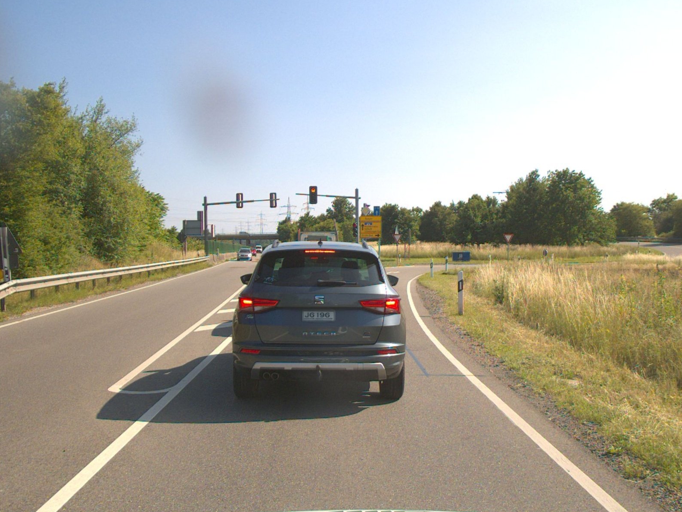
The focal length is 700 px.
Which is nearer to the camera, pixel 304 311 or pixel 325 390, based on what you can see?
pixel 304 311

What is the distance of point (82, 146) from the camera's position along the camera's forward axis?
3358cm

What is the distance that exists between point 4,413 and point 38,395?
2.73ft

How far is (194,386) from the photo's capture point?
7929 mm

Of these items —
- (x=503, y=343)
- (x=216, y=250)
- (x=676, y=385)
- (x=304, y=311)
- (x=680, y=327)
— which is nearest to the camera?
(x=304, y=311)

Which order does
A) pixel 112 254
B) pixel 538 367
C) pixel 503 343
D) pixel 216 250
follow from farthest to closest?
pixel 216 250
pixel 112 254
pixel 503 343
pixel 538 367

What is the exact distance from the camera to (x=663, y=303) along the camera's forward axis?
490 inches

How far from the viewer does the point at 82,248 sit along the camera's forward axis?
1294 inches

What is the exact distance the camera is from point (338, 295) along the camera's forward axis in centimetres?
666

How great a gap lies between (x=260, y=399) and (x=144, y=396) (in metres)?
1.34

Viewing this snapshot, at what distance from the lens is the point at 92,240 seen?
3458 centimetres

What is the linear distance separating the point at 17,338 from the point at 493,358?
7976 mm

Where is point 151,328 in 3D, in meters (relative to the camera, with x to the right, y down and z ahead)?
(-3.68, 1.34, 13.56)

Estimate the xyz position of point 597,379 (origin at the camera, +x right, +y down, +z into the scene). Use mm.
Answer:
(3264, 1498, 8860)

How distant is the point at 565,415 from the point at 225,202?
206ft

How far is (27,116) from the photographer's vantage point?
78.0 ft

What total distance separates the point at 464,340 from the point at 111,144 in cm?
2904

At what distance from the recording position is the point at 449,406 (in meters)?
6.92

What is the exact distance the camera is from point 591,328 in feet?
40.2

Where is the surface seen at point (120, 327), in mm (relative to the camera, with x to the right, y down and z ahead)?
(-4380, 1345, 13831)

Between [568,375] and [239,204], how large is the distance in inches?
2406

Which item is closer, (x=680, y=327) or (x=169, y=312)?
(x=680, y=327)
